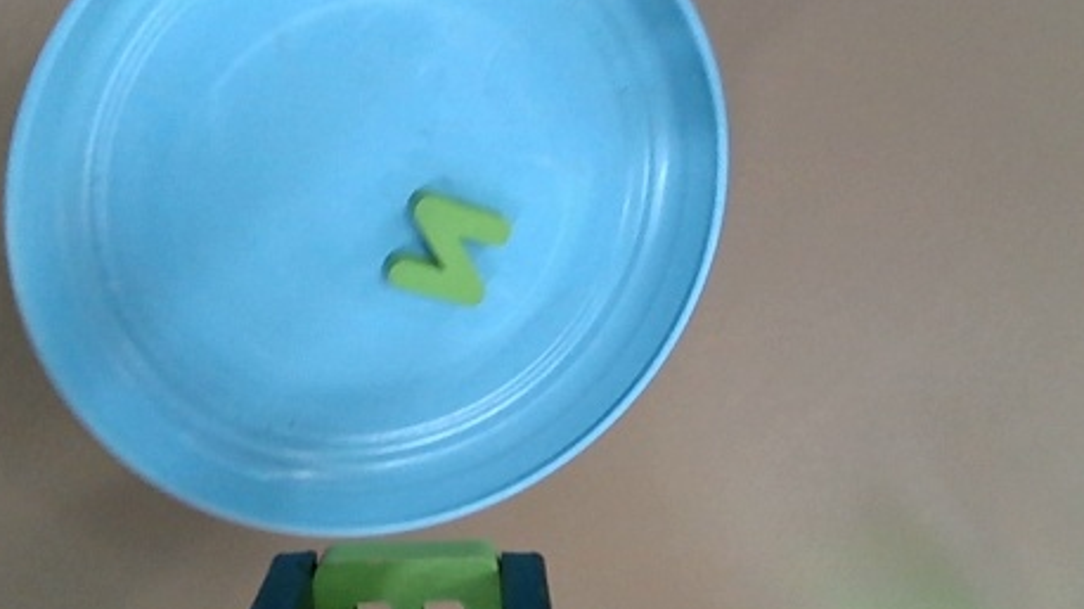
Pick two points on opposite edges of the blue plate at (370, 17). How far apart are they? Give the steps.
Real span ≈ 19.3 cm
Edges: (8, 182), (725, 182)
Apparent span = 725 − 8 = 717 px
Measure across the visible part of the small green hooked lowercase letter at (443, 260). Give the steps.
Real span ≈ 2.9 cm
Edges: (430, 294), (466, 204)
Apparent span = √((466 − 430)² + (294 − 204)²) = 97 px
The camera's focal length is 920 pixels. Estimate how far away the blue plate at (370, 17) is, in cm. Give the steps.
Depth = focal length × real span / apparent span = 920 × 19.3 / 717 = 24.8 cm
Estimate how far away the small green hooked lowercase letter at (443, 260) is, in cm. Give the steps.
Depth = focal length × real span / apparent span = 920 × 2.9 / 97 = 27.5 cm
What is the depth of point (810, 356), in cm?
34.5
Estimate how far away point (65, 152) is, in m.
0.223
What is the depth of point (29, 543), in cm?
27.3
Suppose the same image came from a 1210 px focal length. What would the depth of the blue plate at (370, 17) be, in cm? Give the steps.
Depth = focal length × real span / apparent span = 1210 × 19.3 / 717 = 32.6 cm
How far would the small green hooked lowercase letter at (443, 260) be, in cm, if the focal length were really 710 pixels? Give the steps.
Depth = focal length × real span / apparent span = 710 × 2.9 / 97 = 21.2 cm
